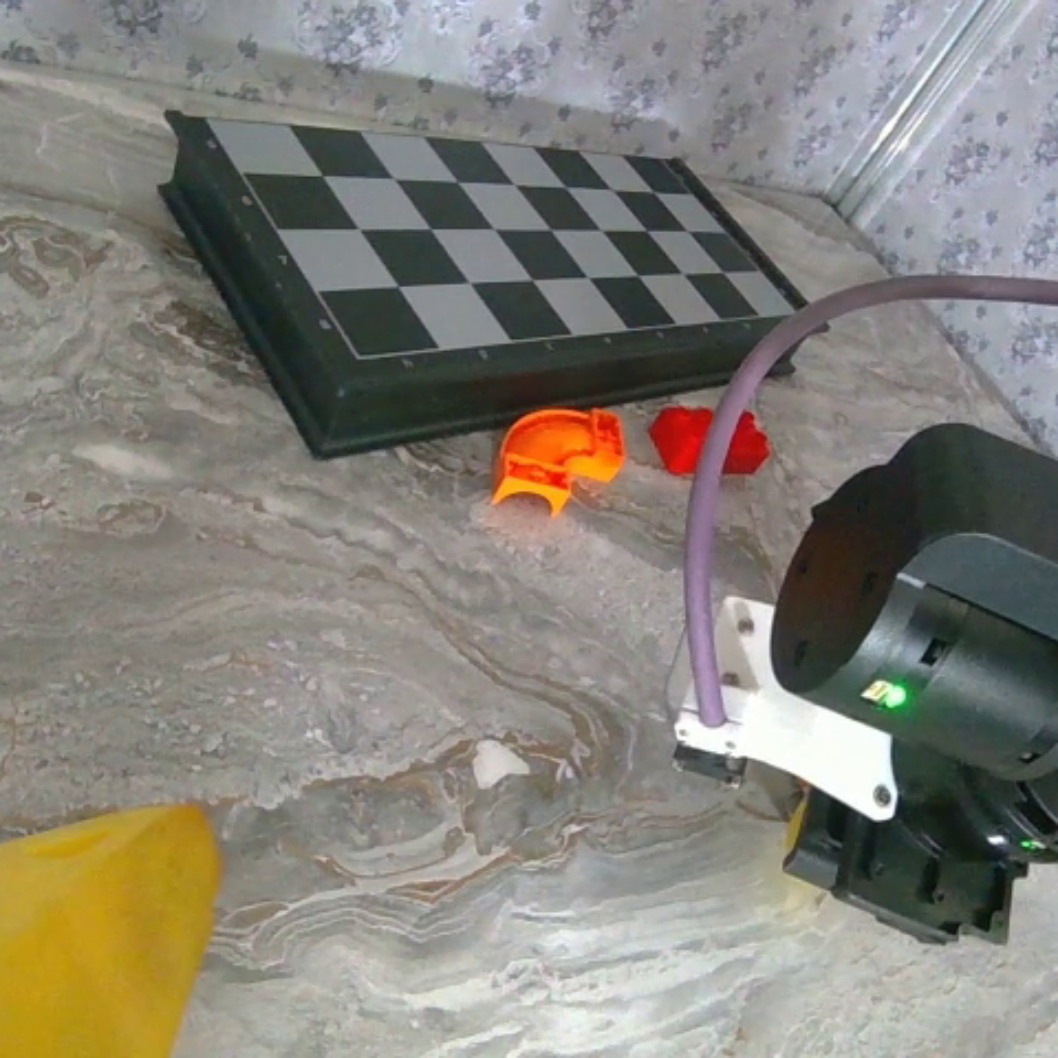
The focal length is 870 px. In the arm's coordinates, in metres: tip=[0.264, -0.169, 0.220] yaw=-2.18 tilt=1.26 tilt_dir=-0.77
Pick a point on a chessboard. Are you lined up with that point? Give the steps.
Chessboard: pixel (470, 245)
Going straight down, the gripper lands: below the image
Offset right in the image ≈ -0.026 m
Offset up in the image ≈ 0.372 m
Image right, in the arm's axes = (cos(yaw), sin(yaw)) = (cos(-2.18), sin(-2.18)) = (-0.572, -0.820)
Image up, in the arm's axes = (-sin(yaw), cos(yaw)) = (0.820, -0.572)
Move = offset right · image right + offset up · image up = -0.026 · (-0.572, -0.820) + 0.372 · (0.820, -0.572) = (0.320, -0.191) m
New position = tip + move = (0.264, -0.169) + (0.320, -0.191) = (0.584, -0.360) m
Length of the move = √(0.320² + (-0.191)²) = 0.373 m
Lined up (within 0.02 m)? 0.373 ≥ 0.02, so no
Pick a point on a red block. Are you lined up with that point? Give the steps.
Red block: pixel (682, 437)
Going straight down, the gripper lands: below the image
Offset right in the image ≈ 0.111 m
Offset up in the image ≈ 0.324 m
Image right, in the arm's axes = (cos(yaw), sin(yaw)) = (cos(-2.18), sin(-2.18)) = (-0.572, -0.820)
Image up, in the arm's axes = (-sin(yaw), cos(yaw)) = (0.820, -0.572)
Move = offset right · image right + offset up · image up = 0.111 · (-0.572, -0.820) + 0.324 · (0.820, -0.572) = (0.202, -0.276) m
New position = tip + move = (0.264, -0.169) + (0.202, -0.276) = (0.466, -0.445) m
Length of the move = √(0.202² + (-0.276)²) = 0.342 m
Lined up (within 0.02 m)? 0.342 ≥ 0.02, so no
